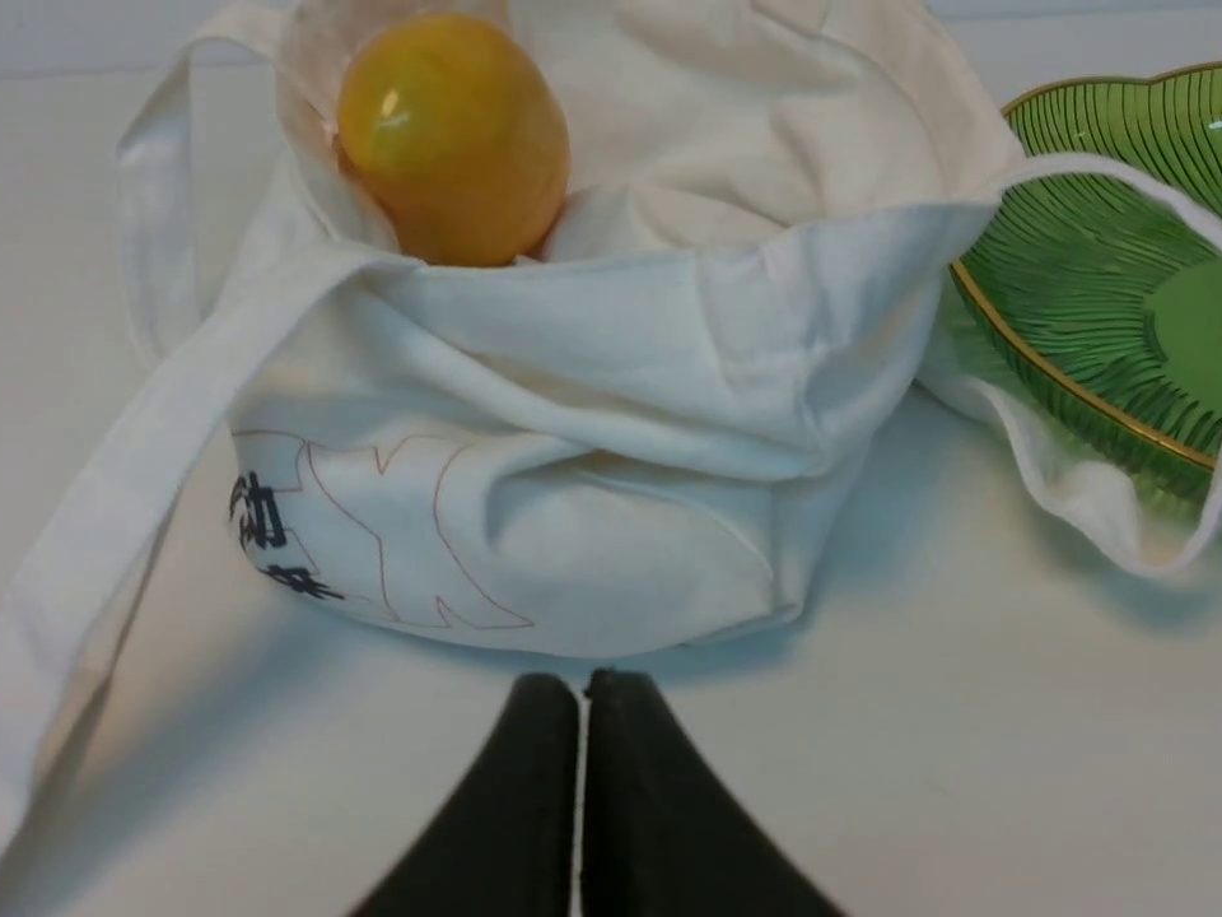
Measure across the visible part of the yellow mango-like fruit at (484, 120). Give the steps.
Physical size ≈ 6.6 cm
Endpoints: (374, 198), (544, 79)
Size in pixels = √((544 - 374)² + (198 - 79)²) = 208 px
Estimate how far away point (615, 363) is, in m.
0.24
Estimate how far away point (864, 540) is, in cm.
31.3
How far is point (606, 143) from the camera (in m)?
0.43
